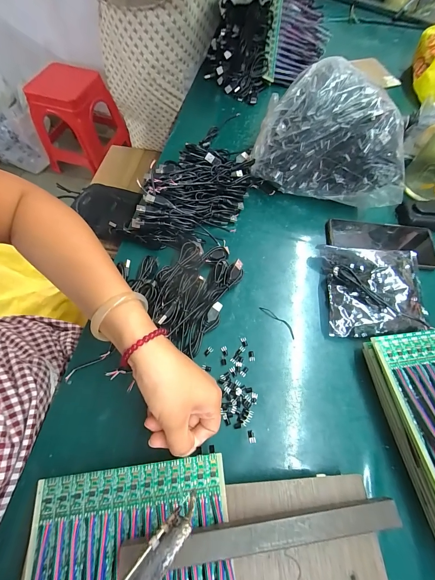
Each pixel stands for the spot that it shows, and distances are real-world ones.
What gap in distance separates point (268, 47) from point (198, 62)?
154mm

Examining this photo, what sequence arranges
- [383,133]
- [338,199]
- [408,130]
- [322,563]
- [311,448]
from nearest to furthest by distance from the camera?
1. [322,563]
2. [311,448]
3. [383,133]
4. [338,199]
5. [408,130]

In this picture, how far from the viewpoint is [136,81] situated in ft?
1.928

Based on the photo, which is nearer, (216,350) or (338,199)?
(216,350)

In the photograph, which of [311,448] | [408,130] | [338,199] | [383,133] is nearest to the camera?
[311,448]

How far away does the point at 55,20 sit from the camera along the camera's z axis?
1170mm

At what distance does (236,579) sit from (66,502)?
0.158m

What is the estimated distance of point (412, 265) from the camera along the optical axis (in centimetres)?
38.2

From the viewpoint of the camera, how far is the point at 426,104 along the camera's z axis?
0.464 metres

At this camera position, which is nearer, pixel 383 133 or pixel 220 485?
pixel 220 485

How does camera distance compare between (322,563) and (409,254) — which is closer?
(322,563)

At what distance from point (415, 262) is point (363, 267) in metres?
0.085

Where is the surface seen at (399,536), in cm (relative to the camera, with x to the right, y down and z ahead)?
(18.0, 24.4, 26.4)

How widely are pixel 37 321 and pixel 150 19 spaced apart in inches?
23.01

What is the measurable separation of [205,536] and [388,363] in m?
0.247

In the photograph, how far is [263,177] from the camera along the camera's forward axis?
0.438 metres

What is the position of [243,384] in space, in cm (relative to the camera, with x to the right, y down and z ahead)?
(3.1, 11.3, 31.7)

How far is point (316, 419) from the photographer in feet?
1.008

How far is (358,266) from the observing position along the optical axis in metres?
0.379

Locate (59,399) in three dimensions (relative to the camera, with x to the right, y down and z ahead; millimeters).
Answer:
(-176, 122, 296)

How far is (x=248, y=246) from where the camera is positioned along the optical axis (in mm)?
406

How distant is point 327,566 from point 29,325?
0.480 meters

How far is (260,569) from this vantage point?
0.736 feet
